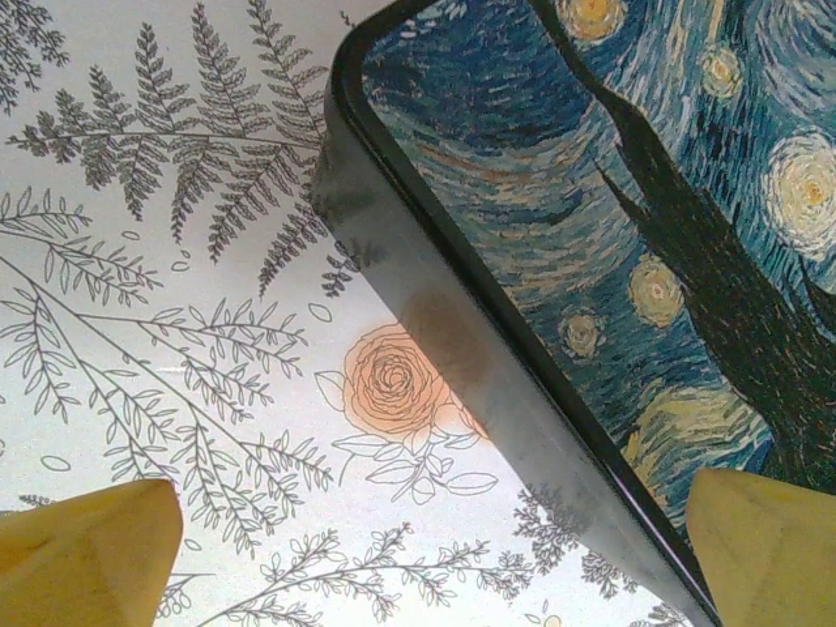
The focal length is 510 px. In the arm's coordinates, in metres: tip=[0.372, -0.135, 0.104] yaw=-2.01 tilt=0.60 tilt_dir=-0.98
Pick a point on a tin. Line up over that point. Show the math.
Tin: pixel (627, 222)
Going straight down, the gripper lands at: (347, 427)
Error right in the image ~ 0.046 m
Error up in the image ~ 0.053 m
Image right, in the arm's axes = (cos(yaw), sin(yaw)) = (cos(-2.01), sin(-2.01)) = (-0.425, -0.905)
Image up, in the arm's axes = (-sin(yaw), cos(yaw)) = (0.905, -0.425)
Move = error right * image right + error up * image up = 0.046 * (-0.425, -0.905) + 0.053 * (0.905, -0.425) = (0.028, -0.064) m
Target = tip + move = (0.372, -0.135) + (0.028, -0.064) = (0.400, -0.199) m
Length of the move = sqrt(0.028**2 + (-0.064)**2) = 0.070 m
Lined up before moving (within 0.02 m)? 0.070 >= 0.02, so no
